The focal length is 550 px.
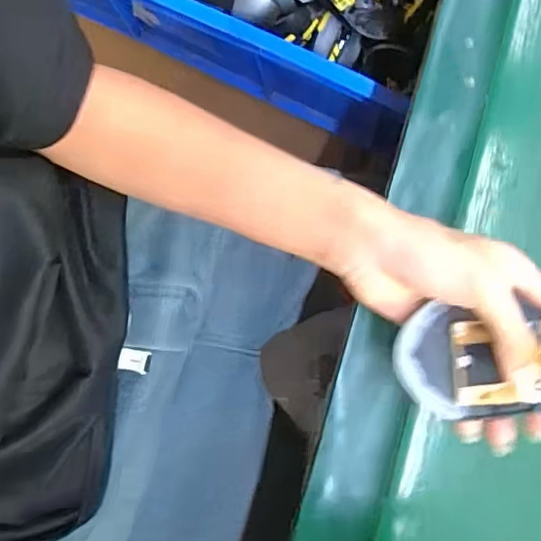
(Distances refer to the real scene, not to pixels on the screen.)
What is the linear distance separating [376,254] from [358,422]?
0.436 feet

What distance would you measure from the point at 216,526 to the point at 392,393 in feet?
0.75

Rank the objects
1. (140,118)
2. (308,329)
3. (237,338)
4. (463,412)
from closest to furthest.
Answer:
(463,412) < (140,118) < (237,338) < (308,329)

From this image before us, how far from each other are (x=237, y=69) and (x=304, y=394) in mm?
611

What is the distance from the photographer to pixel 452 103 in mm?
376

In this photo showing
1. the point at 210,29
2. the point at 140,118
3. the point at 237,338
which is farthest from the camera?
the point at 210,29

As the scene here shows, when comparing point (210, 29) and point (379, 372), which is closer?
point (379, 372)

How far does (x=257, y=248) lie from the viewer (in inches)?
20.15

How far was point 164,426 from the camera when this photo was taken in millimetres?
477

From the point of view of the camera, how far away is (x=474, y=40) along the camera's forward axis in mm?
379

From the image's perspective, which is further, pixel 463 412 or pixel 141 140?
pixel 141 140

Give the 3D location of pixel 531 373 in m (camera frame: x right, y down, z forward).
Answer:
(0.145, 0.057, 0.299)

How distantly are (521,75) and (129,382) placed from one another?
0.37m

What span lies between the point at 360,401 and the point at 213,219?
0.511 feet

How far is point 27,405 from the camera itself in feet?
1.26

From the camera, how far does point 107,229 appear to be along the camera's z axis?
411 mm

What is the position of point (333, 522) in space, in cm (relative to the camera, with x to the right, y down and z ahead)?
(4.3, 15.9, 37.1)

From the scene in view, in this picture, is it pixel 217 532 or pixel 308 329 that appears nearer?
pixel 217 532

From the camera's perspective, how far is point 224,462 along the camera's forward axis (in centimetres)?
51.3

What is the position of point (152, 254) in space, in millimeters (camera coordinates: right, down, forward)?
(-90, -14, 439)

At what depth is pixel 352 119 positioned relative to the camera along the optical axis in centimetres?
62.2

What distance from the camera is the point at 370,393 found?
1.237ft

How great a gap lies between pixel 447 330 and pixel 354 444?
0.11 metres
